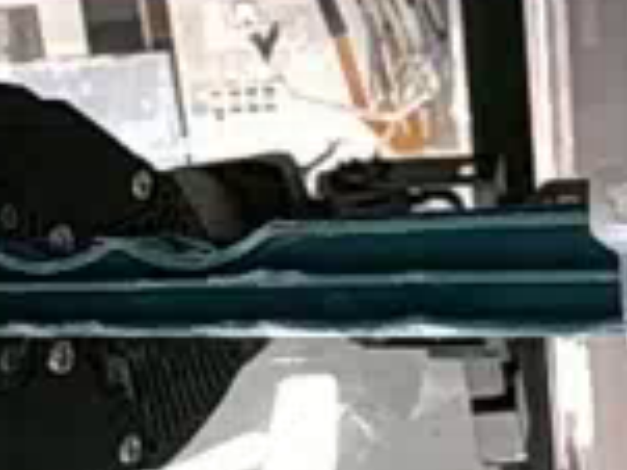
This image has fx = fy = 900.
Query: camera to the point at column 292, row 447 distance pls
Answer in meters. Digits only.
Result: 0.724
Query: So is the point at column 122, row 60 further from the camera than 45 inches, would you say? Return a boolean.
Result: false
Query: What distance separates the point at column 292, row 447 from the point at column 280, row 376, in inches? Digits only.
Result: 2.3
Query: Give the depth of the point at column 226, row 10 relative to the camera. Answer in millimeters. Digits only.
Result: 700
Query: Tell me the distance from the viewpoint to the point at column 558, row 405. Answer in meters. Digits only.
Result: 0.621
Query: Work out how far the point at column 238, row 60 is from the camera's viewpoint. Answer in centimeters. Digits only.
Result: 70.2
